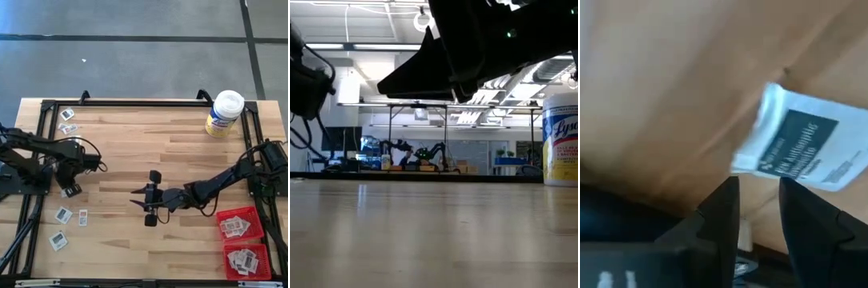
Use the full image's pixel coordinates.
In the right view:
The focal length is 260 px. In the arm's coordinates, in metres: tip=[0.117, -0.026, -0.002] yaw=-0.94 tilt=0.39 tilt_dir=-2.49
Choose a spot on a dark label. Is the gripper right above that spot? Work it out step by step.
Dark label: pixel (817, 148)
Spot straight below the gripper: (762, 183)
Offset right in the picture ≈ 0.019 m
Offset up in the picture ≈ 0.023 m
Picture right, in the arm's axes = (cos(yaw), sin(yaw)) = (cos(-0.94), sin(-0.94)) = (0.590, -0.808)
Picture up, in the arm's axes = (-sin(yaw), cos(yaw)) = (0.808, 0.590)
Move = offset right × picture right + offset up × picture up = 0.019 × (0.590, -0.808) + 0.023 × (0.808, 0.590) = (0.030, -0.002) m
Target = tip + move = (0.117, -0.026) + (0.030, -0.002) = (0.147, -0.028) m
Length of the move = √(0.030² + (-0.002)²) = 0.030 m
Lined up (within 0.02 m)? 0.030 ≥ 0.02, so no
